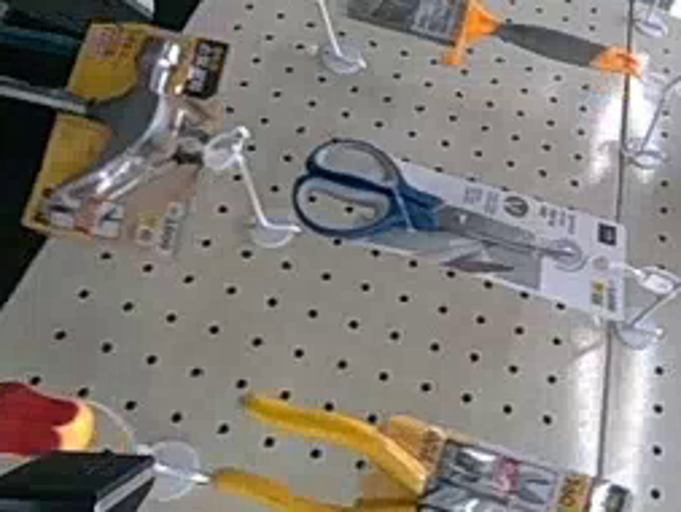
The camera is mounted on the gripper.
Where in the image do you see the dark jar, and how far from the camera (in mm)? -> not in the image
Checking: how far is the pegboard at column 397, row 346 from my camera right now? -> 406 millimeters
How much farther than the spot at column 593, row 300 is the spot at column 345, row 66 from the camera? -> 181 millimeters
